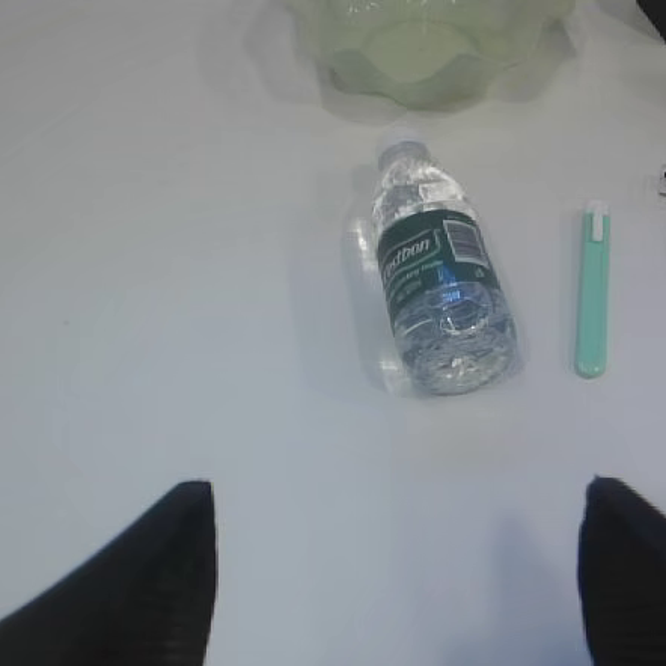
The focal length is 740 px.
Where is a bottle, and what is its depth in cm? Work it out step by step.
Location: (451, 320)
Edge pixels: (383, 278), (484, 244)
Size in pixels = sqrt((484 - 383)^2 + (278 - 244)^2) = 107 px
Physical size ≈ 5.6 cm
Depth = focal length * physical size / size in pixels = 740 * 5.6 / 107 = 38.7 cm
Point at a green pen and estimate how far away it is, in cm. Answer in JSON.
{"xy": [595, 256], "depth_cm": 44.1}
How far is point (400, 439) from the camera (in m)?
0.375
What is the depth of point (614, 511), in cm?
10.4
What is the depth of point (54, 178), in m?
0.506
